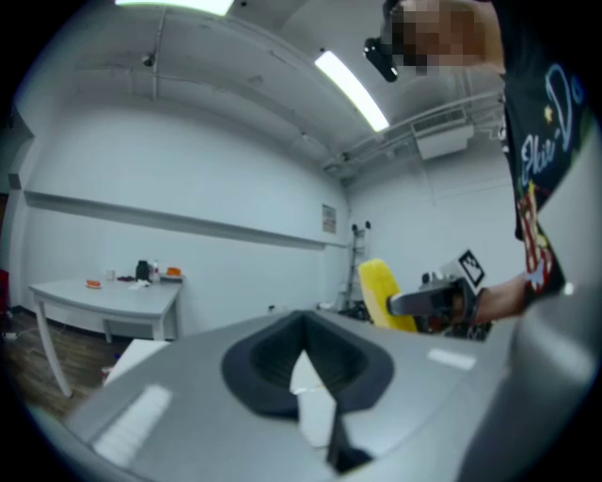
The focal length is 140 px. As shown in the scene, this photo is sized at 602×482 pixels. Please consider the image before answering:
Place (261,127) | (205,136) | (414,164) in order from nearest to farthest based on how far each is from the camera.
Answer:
(205,136)
(261,127)
(414,164)

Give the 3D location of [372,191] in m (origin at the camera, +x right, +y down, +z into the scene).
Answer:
(1.582, -1.104, 2.905)

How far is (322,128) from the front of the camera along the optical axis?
83.53 inches

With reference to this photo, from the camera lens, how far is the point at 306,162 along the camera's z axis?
258.5 centimetres

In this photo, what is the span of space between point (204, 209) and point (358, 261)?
2.940m

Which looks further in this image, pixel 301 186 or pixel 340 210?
pixel 340 210

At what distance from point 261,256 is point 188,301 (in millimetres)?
1080

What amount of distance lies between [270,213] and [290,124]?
141.6 cm

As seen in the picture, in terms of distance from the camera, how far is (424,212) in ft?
6.781

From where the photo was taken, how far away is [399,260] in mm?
2360

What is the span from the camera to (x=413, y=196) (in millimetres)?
2230

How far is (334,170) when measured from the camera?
2.930 metres

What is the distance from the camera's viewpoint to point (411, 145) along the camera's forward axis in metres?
2.090

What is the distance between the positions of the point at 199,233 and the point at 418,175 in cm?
369.7

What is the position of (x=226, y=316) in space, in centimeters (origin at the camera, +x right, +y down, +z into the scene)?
(-96.7, 96.7, 154.7)

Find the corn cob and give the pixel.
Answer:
[384,294]

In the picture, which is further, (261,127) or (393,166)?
(393,166)

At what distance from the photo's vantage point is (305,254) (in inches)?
97.03
